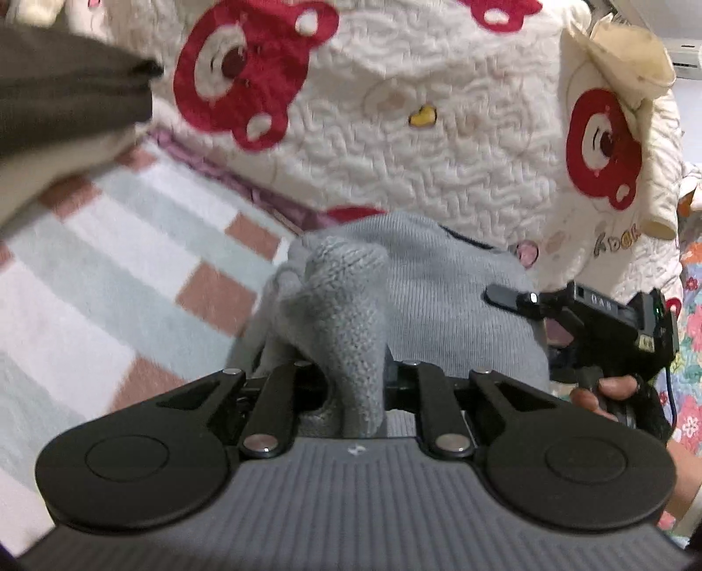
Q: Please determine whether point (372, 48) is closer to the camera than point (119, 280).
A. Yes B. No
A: B.
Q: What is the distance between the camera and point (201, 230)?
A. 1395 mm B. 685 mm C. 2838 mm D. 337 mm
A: D.
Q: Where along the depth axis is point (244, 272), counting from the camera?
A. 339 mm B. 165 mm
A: A.
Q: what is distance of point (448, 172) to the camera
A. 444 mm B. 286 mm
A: A.
